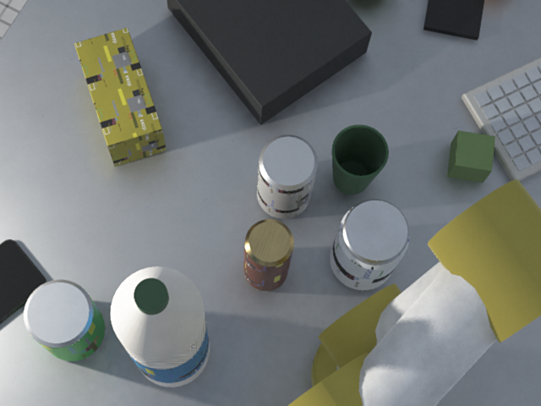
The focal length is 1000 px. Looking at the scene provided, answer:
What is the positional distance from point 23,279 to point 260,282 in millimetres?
283

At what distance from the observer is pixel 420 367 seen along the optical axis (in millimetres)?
856

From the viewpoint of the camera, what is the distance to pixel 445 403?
116.2 cm

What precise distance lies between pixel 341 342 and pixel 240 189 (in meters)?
0.319

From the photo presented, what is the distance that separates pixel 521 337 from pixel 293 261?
0.285 meters

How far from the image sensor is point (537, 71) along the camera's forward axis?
1272mm

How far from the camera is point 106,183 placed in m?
1.226

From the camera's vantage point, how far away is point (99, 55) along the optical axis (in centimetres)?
119.5

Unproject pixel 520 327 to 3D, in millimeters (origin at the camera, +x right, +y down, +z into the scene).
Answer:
(203, 101, 813)

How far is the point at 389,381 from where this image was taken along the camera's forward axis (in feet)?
2.840

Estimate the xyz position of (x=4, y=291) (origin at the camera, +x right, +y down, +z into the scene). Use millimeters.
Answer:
(-313, 104, 1174)

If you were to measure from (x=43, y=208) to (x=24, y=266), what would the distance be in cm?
7.7

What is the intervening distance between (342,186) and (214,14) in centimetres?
26.6

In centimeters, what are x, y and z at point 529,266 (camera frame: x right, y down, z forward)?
(21.0, 5.1, 81.0)

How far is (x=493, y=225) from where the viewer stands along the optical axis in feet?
2.687

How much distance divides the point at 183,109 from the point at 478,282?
1.792 feet

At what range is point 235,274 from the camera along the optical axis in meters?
1.198

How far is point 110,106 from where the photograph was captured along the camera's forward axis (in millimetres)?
1176
